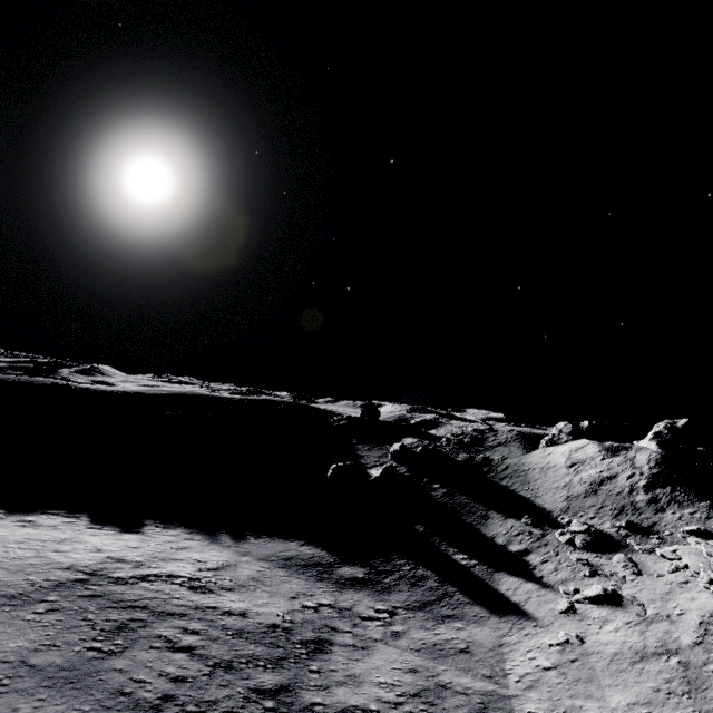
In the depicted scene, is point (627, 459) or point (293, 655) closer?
point (293, 655)

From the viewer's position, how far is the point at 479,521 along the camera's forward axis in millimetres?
28125

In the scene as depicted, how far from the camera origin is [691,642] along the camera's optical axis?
15.8 meters

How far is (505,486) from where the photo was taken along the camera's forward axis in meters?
32.4

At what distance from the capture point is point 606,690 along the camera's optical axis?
1444cm

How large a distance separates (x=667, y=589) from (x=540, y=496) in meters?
11.1

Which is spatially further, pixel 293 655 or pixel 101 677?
pixel 293 655

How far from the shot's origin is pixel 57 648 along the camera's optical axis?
12109 millimetres

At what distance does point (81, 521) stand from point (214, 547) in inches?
345

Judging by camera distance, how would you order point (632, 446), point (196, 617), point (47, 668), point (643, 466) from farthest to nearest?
point (632, 446) → point (643, 466) → point (196, 617) → point (47, 668)

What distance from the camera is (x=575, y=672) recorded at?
50.3 ft

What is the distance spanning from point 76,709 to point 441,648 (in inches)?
547

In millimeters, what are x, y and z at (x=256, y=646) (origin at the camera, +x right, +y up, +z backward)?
(-3992, -11619, -14273)

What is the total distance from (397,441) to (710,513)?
2956 centimetres

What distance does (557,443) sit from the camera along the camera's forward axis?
38031 mm

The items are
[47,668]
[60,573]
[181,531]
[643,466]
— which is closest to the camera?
[47,668]

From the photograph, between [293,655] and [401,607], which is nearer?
[293,655]

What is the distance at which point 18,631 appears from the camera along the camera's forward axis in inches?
494

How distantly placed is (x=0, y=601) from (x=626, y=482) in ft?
126

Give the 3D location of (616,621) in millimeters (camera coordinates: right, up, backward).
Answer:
(12872, -13093, -17641)

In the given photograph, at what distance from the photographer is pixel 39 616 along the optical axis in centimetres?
1342

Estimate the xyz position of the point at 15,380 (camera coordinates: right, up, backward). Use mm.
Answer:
(-44419, -3116, -46375)

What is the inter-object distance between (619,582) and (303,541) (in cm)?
1922
